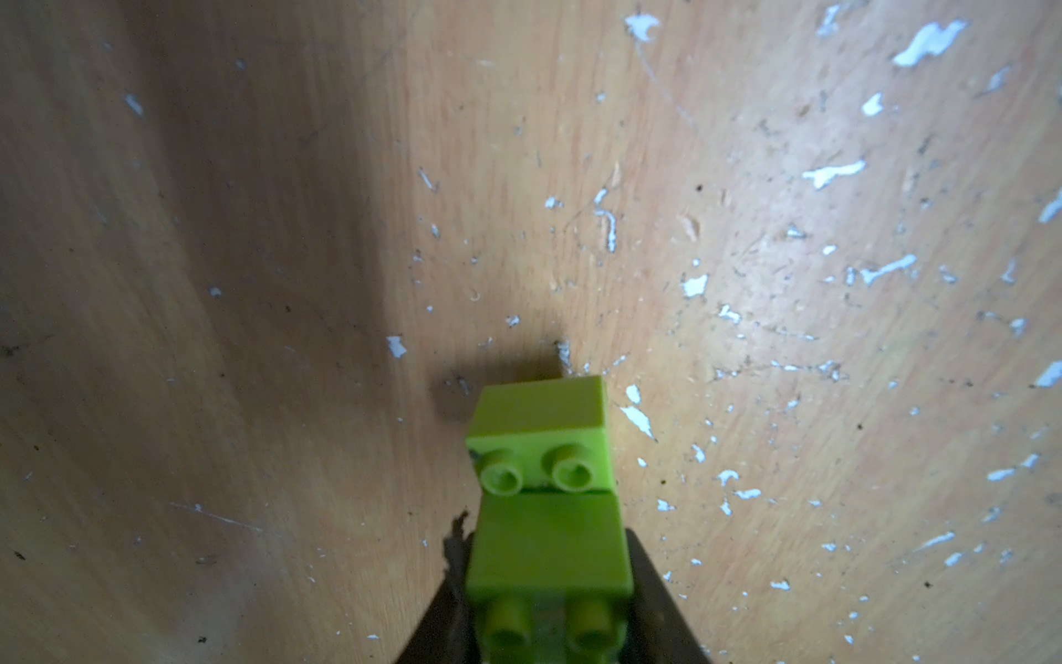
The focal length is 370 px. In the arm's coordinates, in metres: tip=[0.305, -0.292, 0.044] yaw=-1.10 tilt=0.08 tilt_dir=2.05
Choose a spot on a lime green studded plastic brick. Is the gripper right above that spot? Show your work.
Lime green studded plastic brick: pixel (536, 444)
Spot straight below the gripper: (552, 444)
Error right in the image ~ -0.001 m
Error up in the image ~ 0.035 m
Image right, in the arm's axes = (cos(yaw), sin(yaw)) = (cos(-1.10), sin(-1.10)) = (0.454, -0.891)
Image up, in the arm's axes = (-sin(yaw), cos(yaw)) = (0.891, 0.454)
Move = error right * image right + error up * image up = -0.001 * (0.454, -0.891) + 0.035 * (0.891, 0.454) = (0.031, 0.017) m
Goal = tip + move = (0.305, -0.292) + (0.031, 0.017) = (0.336, -0.275) m
Length of the move = sqrt(0.031**2 + 0.017**2) = 0.035 m
Lined up (within 0.02 m)? 0.035 >= 0.02, so no
